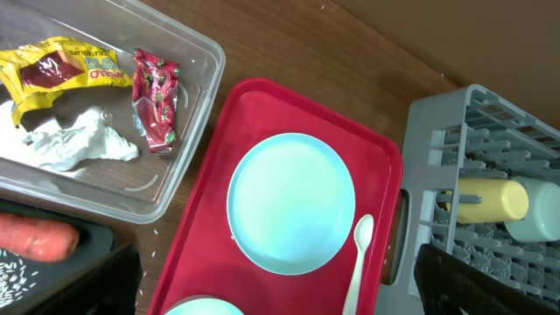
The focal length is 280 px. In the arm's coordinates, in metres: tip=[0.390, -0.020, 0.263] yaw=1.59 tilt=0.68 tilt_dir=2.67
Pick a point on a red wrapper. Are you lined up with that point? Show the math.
Red wrapper: at (156, 97)
Where the gripper would land, going straight down: (197, 212)
Error right in the image ≈ -0.055 m
Error up in the image ≈ 0.133 m
Image right, in the arm's axes = (cos(yaw), sin(yaw)) = (cos(1.59), sin(1.59)) = (-0.019, 1.000)
Image up, in the arm's axes = (-sin(yaw), cos(yaw)) = (-1.000, -0.019)
Move = error right × image right + error up × image up = -0.055 × (-0.019, 1.000) + 0.133 × (-1.000, -0.019) = (-0.132, -0.058) m
Target = tip + move = (0.390, -0.020) + (-0.132, -0.058) = (0.258, -0.078) m
Distance to move = √((-0.132)² + (-0.058)²) = 0.144 m
Lined up (within 0.02 m)? 0.144 ≥ 0.02, so no
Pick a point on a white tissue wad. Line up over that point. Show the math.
White tissue wad: at (74, 141)
Where the gripper would land, going straight down: (197, 212)
Error right in the image ≈ -0.131 m
Error up in the image ≈ 0.076 m
Image right, in the arm's axes = (cos(yaw), sin(yaw)) = (cos(1.59), sin(1.59)) = (-0.019, 1.000)
Image up, in the arm's axes = (-sin(yaw), cos(yaw)) = (-1.000, -0.019)
Move = error right × image right + error up × image up = -0.131 × (-0.019, 1.000) + 0.076 × (-1.000, -0.019) = (-0.074, -0.132) m
Target = tip + move = (0.390, -0.020) + (-0.074, -0.132) = (0.316, -0.152) m
Distance to move = √((-0.074)² + (-0.132)²) = 0.151 m
Lined up before moving (within 0.02 m)? 0.151 ≥ 0.02, so no
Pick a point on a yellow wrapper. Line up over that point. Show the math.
Yellow wrapper: at (52, 70)
Where the gripper would land, going straight down: (197, 212)
Error right in the image ≈ -0.144 m
Error up in the image ≈ 0.136 m
Image right, in the arm's axes = (cos(yaw), sin(yaw)) = (cos(1.59), sin(1.59)) = (-0.019, 1.000)
Image up, in the arm's axes = (-sin(yaw), cos(yaw)) = (-1.000, -0.019)
Move = error right × image right + error up × image up = -0.144 × (-0.019, 1.000) + 0.136 × (-1.000, -0.019) = (-0.133, -0.147) m
Target = tip + move = (0.390, -0.020) + (-0.133, -0.147) = (0.257, -0.167) m
Distance to move = √((-0.133)² + (-0.147)²) = 0.198 m
Lined up before moving (within 0.02 m)? 0.198 ≥ 0.02, so no
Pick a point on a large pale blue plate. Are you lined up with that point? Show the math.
Large pale blue plate: at (290, 203)
Where the gripper would land, going straight down: (197, 212)
Error right in the image ≈ 0.124 m
Error up in the image ≈ 0.012 m
Image right, in the arm's axes = (cos(yaw), sin(yaw)) = (cos(1.59), sin(1.59)) = (-0.019, 1.000)
Image up, in the arm's axes = (-sin(yaw), cos(yaw)) = (-1.000, -0.019)
Move = error right × image right + error up × image up = 0.124 × (-0.019, 1.000) + 0.012 × (-1.000, -0.019) = (-0.014, 0.124) m
Target = tip + move = (0.390, -0.020) + (-0.014, 0.124) = (0.376, 0.104) m
Distance to move = √((-0.014)² + 0.124²) = 0.125 m
Lined up (within 0.02 m)? 0.125 ≥ 0.02, so no
